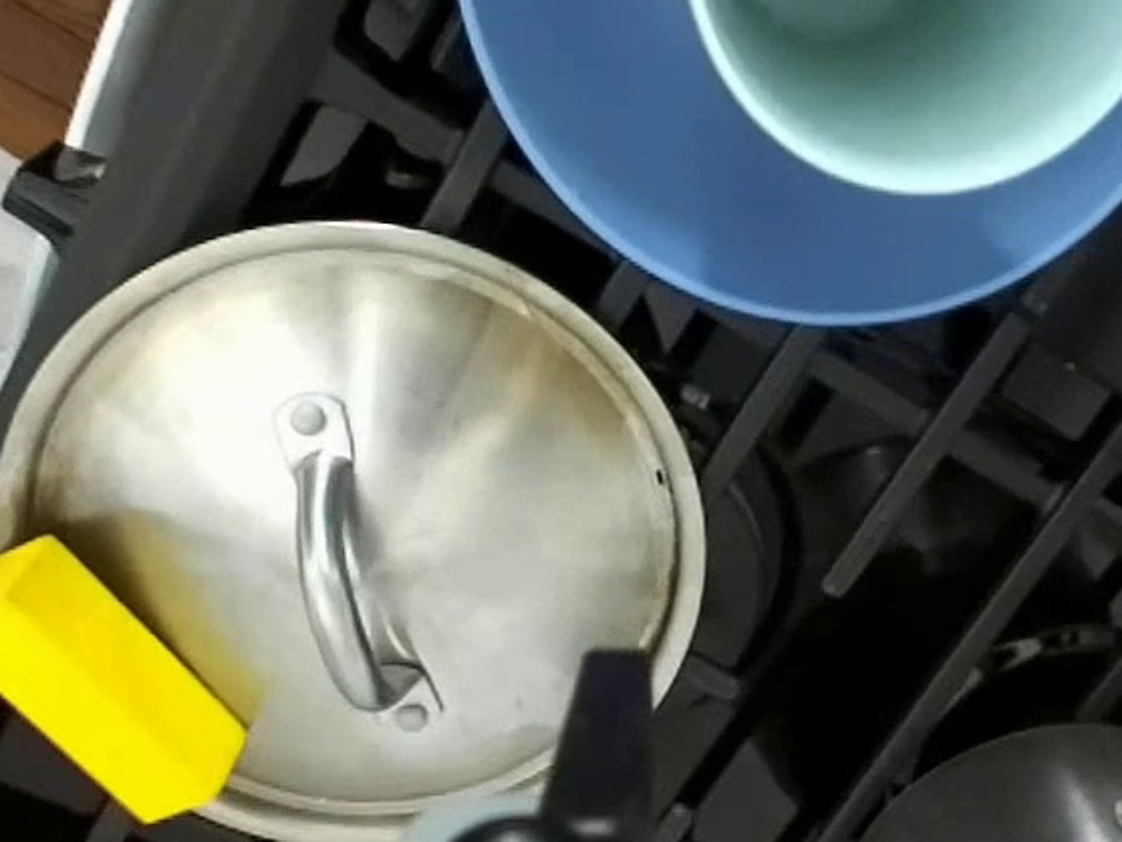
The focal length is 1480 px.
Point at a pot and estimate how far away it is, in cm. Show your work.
Pixel: (351, 454)
Endpoints: (178, 652), (598, 330)
Apparent size = √((598 − 178)² + (652 − 330)²) = 529 px
Actual size ≈ 15.3 cm
Depth = focal length × actual size / apparent size = 1480 × 15.3 / 529 = 42.8 cm
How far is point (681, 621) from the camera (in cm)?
44.3
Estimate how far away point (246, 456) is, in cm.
40.3
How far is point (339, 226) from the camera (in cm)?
38.0
